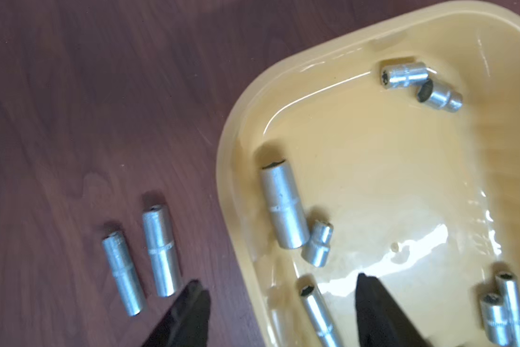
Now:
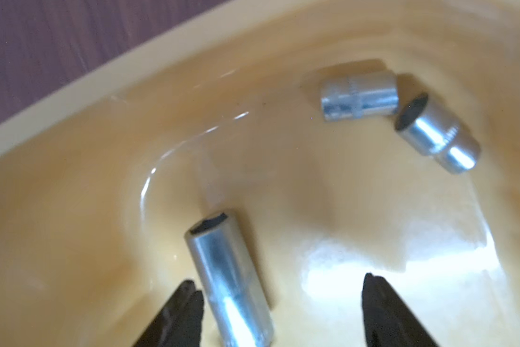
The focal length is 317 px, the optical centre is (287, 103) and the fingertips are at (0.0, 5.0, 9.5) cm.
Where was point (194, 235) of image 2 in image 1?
[266, 169]
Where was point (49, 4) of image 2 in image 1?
[136, 38]
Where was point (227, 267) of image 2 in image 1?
[287, 188]
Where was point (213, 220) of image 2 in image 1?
[278, 162]
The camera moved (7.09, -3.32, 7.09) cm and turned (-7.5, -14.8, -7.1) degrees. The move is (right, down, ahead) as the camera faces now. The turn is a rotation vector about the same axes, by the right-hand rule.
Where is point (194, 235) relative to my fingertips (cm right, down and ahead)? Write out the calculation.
In image 1: (266, 169)
Lens distortion: small
Without the rotation = (266, 169) rotated by (7.5, 14.8, 7.1) degrees = (343, 129)
Shift in x = 343 - 194 = 149 px
Pixels from centre = 343 - 287 = 56 px
Depth = (focal length * move right - pixels from centre * move ahead) / shift = (317 * 7.09 - 56 * 7.09) / 149 = (2247.53 - 397.04) / 149 = 1850.49 / 149 = 12.4 cm
Right of the camera ~ -3.6 cm
Down from the camera ~ 4.8 cm
From the fingertips = (right, down, depth) - fingertips = (-3.6, 4.8, 12.4) - (0.0, 5.0, 9.5) = (-3.6, -0.2, 2.9) cm
Would closing now pinch that exact spot? no
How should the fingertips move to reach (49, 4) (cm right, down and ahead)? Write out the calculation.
In image 1: (136, 38)
Lens distortion: small
Without the rotation = (136, 38) rotated by (7.5, 14.8, 7.1) degrees = (234, -12)
Shift in x = 234 - 49 = 185 px
Pixels from centre = 234 - 287 = -53 px
Depth = (focal length * move right - pixels from centre * move ahead) / shift = (317 * 7.09 - (-53) * 7.09) / 185 = (2247.53 - (-375.77)) / 185 = 2623.3 / 185 = 14.2 cm
Right of the camera ~ -10.7 cm
Down from the camera ~ -4.1 cm
From the fingertips = (right, down, depth) - fingertips = (-10.7, -4.1, 14.2) - (0.0, 5.0, 9.5) = (-10.7, -9.1, 4.7) cm
Would closing now pinch that exact spot? no
